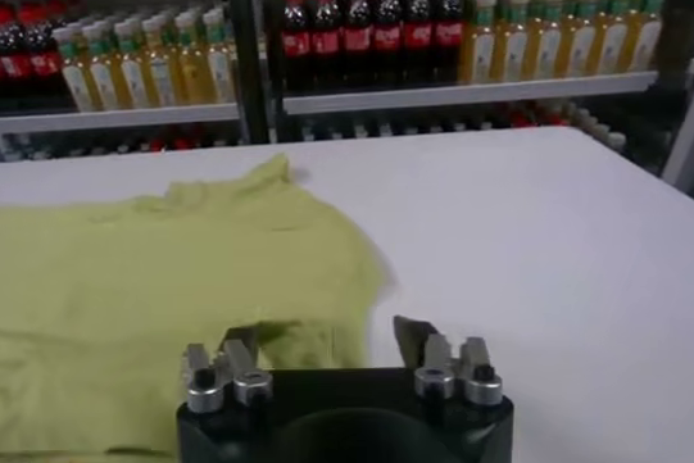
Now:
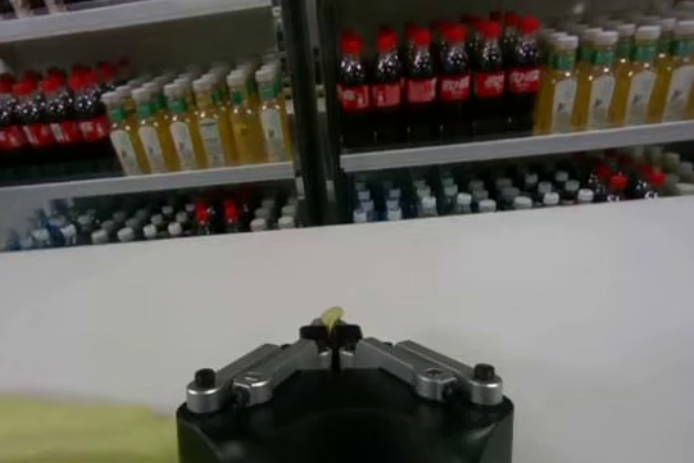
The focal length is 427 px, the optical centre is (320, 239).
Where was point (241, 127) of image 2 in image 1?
[191, 68]
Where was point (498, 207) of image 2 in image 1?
hidden
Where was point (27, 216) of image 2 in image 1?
out of view
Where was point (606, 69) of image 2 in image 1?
[520, 27]
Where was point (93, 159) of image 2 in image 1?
[46, 95]
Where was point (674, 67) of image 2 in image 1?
[577, 28]
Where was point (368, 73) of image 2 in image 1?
[309, 20]
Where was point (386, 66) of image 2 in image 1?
[324, 14]
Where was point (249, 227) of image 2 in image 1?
hidden
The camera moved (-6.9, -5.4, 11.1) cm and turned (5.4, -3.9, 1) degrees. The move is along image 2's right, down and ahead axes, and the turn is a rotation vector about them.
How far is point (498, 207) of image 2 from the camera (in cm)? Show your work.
Same point in image 1: hidden, so can't triangulate
Depth ~ 103.7 cm
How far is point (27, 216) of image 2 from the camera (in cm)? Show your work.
Same point in image 1: out of view, so can't triangulate
Depth ~ 125.5 cm
